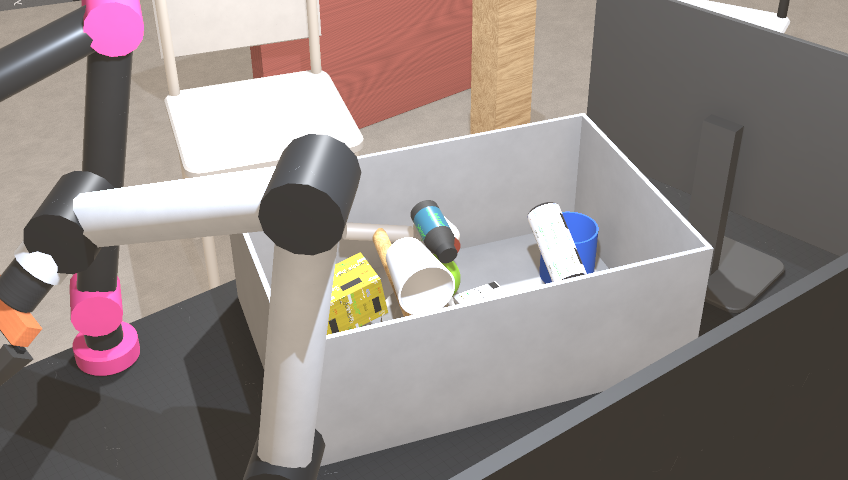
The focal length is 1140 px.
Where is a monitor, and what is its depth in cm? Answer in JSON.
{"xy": [727, 128], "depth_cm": 170.5}
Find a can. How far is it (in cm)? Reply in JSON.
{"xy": [555, 242], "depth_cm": 173.1}
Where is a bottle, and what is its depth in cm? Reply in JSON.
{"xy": [434, 230], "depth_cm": 168.5}
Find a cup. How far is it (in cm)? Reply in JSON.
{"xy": [423, 283], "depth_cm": 166.0}
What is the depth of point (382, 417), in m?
1.526
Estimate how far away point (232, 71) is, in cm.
406.2
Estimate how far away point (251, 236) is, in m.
1.771
